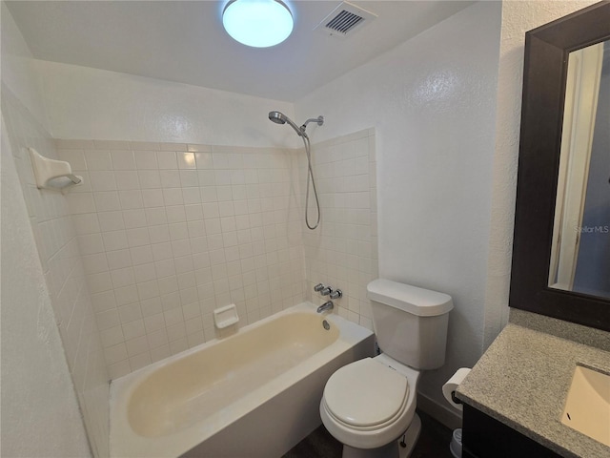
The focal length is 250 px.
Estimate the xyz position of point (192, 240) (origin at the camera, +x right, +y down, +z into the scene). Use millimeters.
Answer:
(-805, 85, 1774)

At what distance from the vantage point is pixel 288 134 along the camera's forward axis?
2.14 meters

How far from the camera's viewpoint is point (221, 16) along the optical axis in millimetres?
1082

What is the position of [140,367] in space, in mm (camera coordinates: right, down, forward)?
(-1093, 922, 1655)

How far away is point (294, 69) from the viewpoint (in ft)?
5.15

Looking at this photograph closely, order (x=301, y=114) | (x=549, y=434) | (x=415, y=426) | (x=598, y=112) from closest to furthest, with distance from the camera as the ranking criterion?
(x=549, y=434)
(x=598, y=112)
(x=415, y=426)
(x=301, y=114)

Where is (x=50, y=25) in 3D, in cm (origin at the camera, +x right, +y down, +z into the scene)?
(-109, -87, 106)

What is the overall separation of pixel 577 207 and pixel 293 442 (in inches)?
68.9

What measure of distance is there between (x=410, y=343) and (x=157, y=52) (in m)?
2.06

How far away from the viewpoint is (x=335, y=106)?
5.90ft

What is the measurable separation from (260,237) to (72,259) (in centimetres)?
116

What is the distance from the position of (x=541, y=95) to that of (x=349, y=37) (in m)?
0.92

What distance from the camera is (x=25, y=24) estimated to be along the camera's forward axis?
3.44 ft

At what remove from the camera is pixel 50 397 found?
1.86 feet

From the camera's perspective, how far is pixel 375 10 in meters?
1.11

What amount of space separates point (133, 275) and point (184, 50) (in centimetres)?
135

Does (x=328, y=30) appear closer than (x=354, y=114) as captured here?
Yes

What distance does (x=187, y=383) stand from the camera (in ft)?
5.74

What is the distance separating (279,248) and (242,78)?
131cm

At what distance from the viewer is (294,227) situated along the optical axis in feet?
7.45

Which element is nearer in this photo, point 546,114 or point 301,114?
point 546,114

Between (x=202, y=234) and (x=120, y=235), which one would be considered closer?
(x=120, y=235)

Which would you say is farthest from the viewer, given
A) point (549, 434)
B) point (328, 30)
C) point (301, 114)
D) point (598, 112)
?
point (301, 114)
